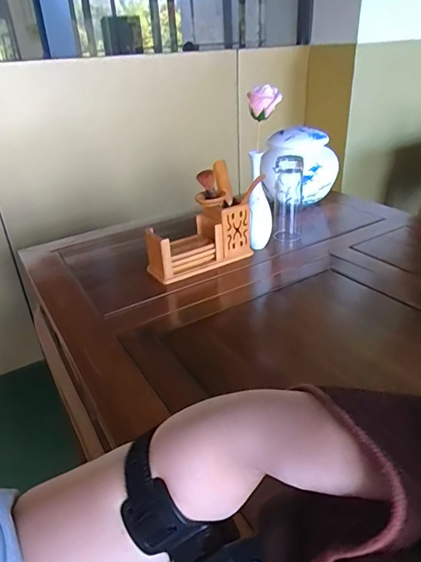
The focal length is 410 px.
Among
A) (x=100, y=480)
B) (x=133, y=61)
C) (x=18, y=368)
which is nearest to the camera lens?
(x=100, y=480)

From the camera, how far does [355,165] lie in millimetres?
2120

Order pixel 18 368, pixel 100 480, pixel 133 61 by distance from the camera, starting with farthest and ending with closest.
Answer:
pixel 18 368 > pixel 133 61 > pixel 100 480

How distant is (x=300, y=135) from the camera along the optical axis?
3.083 feet

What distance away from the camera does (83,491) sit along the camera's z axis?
0.271 meters

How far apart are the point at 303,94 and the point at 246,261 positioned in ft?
5.192

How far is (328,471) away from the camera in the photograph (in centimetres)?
19.7

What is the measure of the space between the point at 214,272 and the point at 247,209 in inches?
5.25

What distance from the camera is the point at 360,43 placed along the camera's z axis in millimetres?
1792

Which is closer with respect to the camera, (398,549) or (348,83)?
(398,549)

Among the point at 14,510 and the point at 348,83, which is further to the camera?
the point at 348,83

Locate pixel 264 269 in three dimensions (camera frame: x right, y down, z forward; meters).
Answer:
(0.101, -0.022, 0.773)

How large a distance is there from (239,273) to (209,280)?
0.064m

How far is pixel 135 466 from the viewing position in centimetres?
25.5

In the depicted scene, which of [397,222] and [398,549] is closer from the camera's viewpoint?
[398,549]

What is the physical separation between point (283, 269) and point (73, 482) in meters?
0.606

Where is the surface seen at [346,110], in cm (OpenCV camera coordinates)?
(66.5, -83.3, 201.9)

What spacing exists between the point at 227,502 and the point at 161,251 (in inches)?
19.38

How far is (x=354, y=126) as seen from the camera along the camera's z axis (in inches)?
78.58

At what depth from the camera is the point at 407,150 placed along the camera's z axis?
2.247 meters

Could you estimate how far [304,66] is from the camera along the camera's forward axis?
2004 mm

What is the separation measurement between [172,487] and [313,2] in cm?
228.3

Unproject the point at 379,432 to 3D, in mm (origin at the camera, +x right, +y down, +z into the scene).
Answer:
(92, 82, 224)
